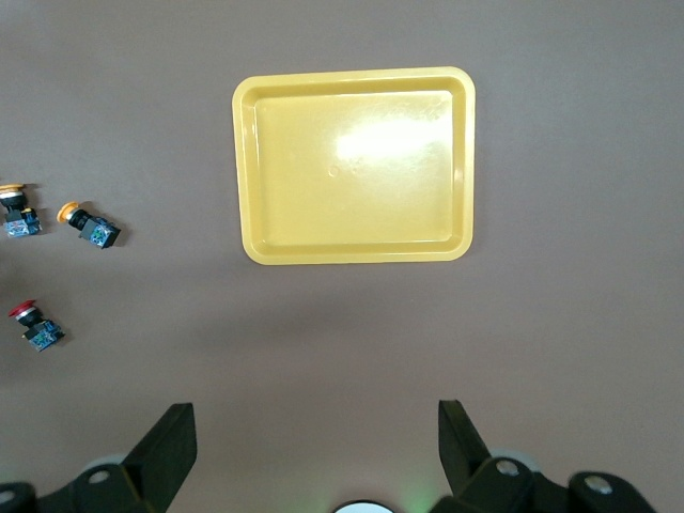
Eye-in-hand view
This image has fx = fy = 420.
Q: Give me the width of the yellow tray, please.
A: 333 millimeters
